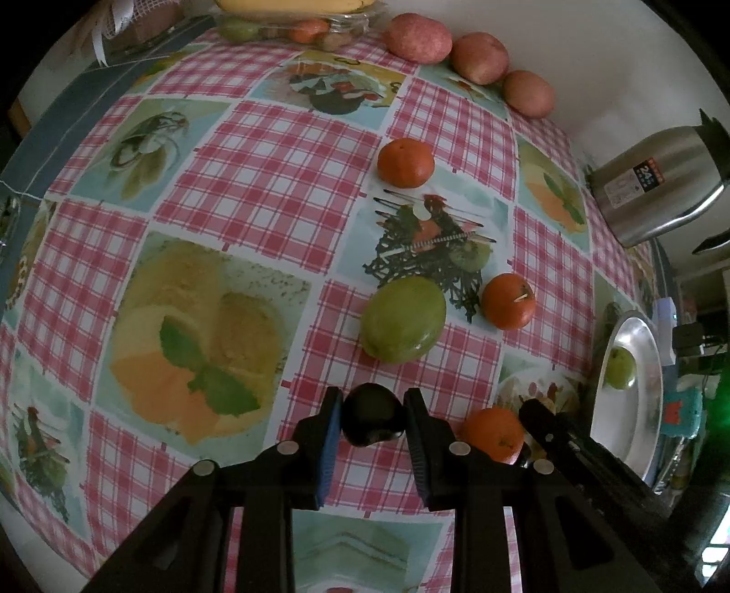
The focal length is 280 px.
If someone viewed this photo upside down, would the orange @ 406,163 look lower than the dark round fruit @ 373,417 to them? Yes
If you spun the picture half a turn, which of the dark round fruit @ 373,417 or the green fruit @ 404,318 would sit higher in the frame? The dark round fruit
